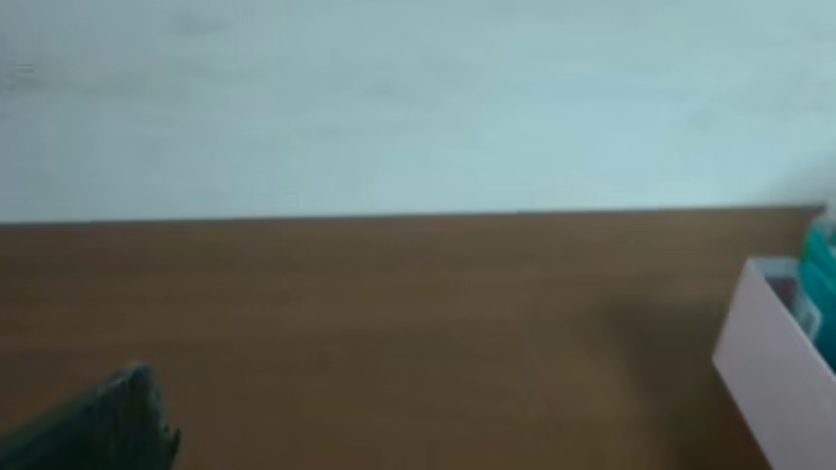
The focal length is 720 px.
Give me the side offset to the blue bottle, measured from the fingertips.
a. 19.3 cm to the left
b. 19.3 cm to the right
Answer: b. 19.3 cm to the right
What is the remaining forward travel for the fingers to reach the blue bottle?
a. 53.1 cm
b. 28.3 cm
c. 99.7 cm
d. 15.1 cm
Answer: b. 28.3 cm
